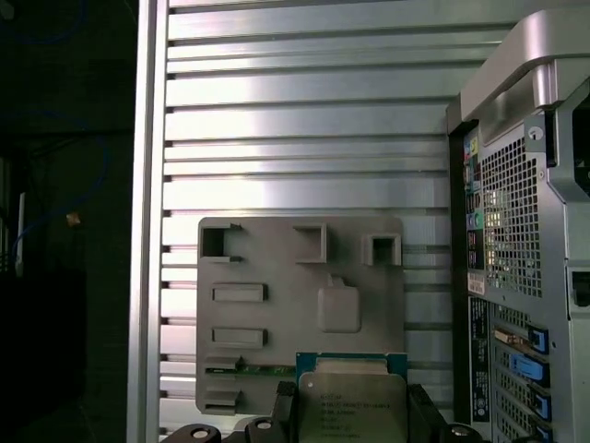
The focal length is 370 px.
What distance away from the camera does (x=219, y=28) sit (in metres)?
0.413

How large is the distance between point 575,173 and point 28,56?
168.2 centimetres

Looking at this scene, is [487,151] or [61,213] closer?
[487,151]

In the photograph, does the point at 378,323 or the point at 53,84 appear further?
the point at 53,84

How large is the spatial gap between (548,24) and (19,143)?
1.569 meters

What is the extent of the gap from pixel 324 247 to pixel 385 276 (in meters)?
0.079

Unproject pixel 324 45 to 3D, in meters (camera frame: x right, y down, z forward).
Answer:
(0.033, -0.198, 0.397)

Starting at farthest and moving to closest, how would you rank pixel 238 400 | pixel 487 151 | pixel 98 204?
pixel 98 204 > pixel 238 400 > pixel 487 151

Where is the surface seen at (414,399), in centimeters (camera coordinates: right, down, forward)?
(4.4, 6.4, 13.4)

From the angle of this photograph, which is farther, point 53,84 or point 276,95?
point 53,84

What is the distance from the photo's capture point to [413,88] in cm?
38.4

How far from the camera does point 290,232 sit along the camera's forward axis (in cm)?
38.8

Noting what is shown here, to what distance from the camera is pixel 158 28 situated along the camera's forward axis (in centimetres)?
42.3

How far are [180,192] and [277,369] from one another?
21.8 centimetres

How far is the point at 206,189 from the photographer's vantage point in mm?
406

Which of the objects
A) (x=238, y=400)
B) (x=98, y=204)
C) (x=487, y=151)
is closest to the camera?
(x=487, y=151)

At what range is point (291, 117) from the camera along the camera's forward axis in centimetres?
39.8

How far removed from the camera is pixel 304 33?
400mm

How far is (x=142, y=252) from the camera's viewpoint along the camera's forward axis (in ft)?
1.325

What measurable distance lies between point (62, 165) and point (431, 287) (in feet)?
4.405

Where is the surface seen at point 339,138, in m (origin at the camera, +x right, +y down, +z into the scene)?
(0.049, -0.094, 0.391)

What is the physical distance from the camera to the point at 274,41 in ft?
1.326

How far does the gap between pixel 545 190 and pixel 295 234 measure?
22.6 cm
